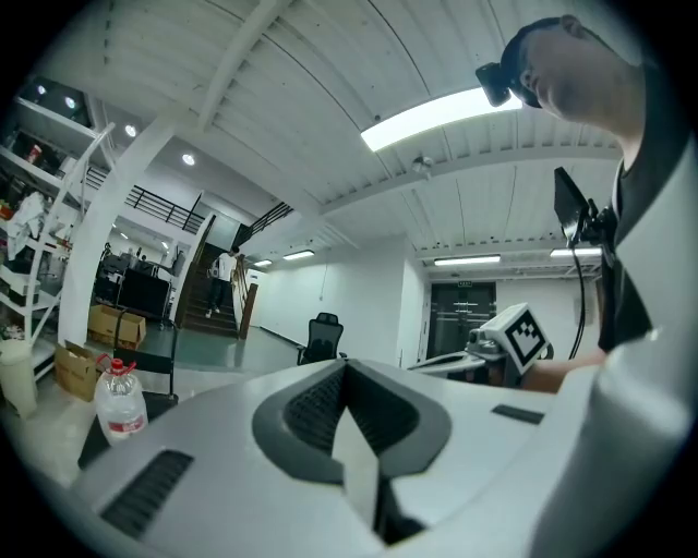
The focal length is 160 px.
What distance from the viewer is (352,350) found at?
2893mm

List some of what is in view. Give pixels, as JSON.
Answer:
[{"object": "jug", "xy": [119, 399]}]

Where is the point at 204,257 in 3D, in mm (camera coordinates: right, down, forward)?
(-5018, -705, 4729)

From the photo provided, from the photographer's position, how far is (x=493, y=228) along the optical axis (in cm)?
218.3

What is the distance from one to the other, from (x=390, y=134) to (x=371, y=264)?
7.899 ft

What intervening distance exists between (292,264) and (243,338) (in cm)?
263.3

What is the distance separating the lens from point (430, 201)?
6.739 ft

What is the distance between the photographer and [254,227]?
5.567 meters

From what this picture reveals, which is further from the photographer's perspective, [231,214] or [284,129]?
[231,214]

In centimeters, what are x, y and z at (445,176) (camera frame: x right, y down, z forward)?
(104.1, -107.9, 143.1)

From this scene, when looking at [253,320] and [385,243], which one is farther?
[253,320]

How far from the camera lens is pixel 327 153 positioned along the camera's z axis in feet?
5.337

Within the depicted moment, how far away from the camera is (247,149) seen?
156.4 centimetres

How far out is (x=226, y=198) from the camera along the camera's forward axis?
5892mm

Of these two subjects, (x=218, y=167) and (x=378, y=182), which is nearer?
(x=378, y=182)

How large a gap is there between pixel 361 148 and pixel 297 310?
387.1cm

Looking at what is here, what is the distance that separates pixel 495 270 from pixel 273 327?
259.82 inches

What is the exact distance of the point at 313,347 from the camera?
225.8 cm
